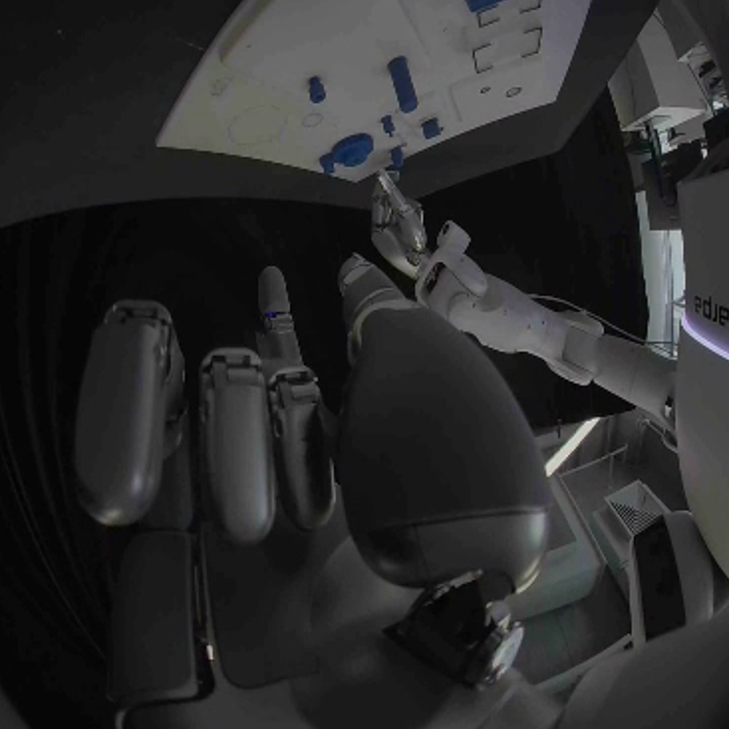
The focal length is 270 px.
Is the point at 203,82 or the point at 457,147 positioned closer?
the point at 203,82

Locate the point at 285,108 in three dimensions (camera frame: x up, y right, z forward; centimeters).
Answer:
(20.0, -7.4, 20.3)

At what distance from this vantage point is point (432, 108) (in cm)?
26.6

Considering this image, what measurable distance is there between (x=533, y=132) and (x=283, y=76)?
51.9 cm

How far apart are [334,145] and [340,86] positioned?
0.139 meters

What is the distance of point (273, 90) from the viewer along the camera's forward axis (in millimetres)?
172

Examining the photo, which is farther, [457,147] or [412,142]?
[457,147]

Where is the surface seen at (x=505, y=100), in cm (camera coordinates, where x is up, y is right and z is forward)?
(27.7, 20.0, 26.1)

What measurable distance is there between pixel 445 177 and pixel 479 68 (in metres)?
0.491

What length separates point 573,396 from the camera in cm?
116.3

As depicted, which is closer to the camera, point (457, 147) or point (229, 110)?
point (229, 110)

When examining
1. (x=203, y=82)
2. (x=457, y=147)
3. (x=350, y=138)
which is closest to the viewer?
(x=203, y=82)

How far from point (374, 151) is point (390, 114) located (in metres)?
0.103

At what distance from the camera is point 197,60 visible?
0.115 meters

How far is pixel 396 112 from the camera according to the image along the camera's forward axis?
27.1 centimetres

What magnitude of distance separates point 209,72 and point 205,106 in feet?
0.121

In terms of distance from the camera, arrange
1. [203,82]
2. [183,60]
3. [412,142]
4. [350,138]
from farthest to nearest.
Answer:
[412,142] > [350,138] > [203,82] > [183,60]

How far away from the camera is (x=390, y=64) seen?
16.5 cm

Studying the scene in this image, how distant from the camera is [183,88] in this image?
0.425 feet

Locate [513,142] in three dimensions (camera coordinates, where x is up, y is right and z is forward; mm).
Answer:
(370, 332, 444)

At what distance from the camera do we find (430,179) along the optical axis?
61.6 cm

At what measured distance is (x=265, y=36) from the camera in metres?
0.106

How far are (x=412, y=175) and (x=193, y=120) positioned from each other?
502 mm
